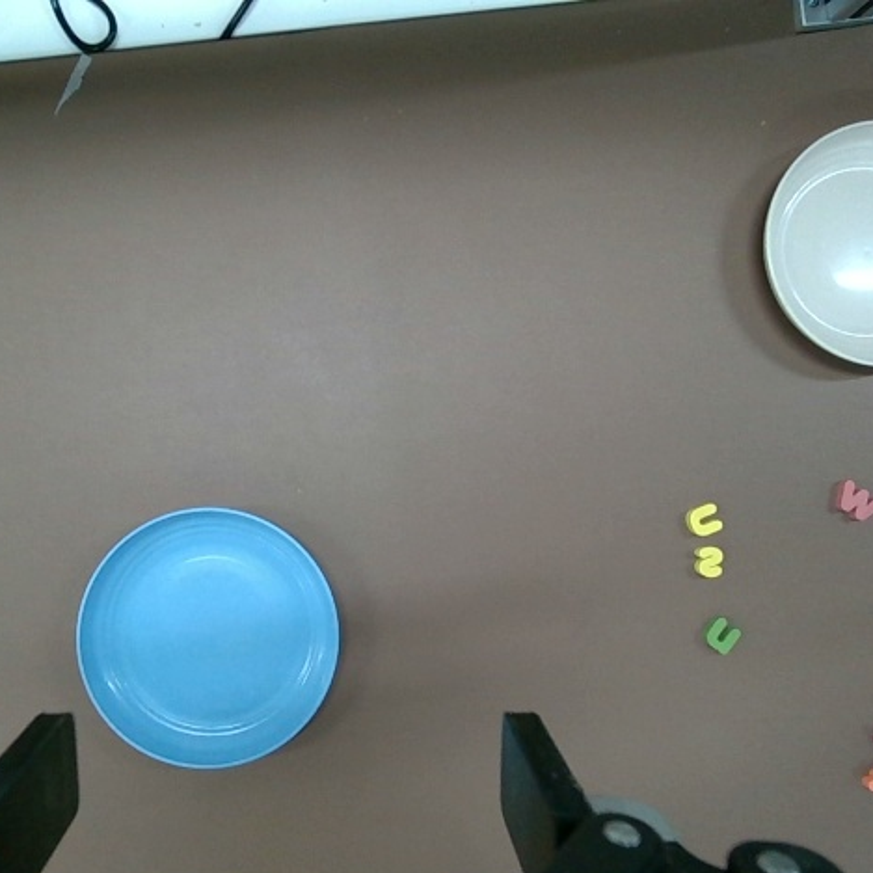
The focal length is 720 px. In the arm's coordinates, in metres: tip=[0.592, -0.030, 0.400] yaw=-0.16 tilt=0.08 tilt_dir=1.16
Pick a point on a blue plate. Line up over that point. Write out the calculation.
Blue plate: pixel (209, 624)
Where the gripper would land: (315, 529)
Error right in the image ≈ -0.085 m
Error up in the image ≈ -0.071 m
Image right, in the arm's axes = (cos(yaw), sin(yaw)) = (cos(-0.16), sin(-0.16)) = (0.987, -0.159)
Image up, in the arm's axes = (-sin(yaw), cos(yaw)) = (0.159, 0.987)
Move = error right * image right + error up * image up = -0.085 * (0.987, -0.159) + (-0.071) * (0.159, 0.987) = (-0.095, -0.057) m
New position = tip + move = (0.592, -0.030) + (-0.095, -0.057) = (0.497, -0.087) m
Distance to move = sqrt((-0.095)^2 + (-0.057)^2) = 0.111 m
Already lined up (within 0.02 m)? 0.111 >= 0.02, so no
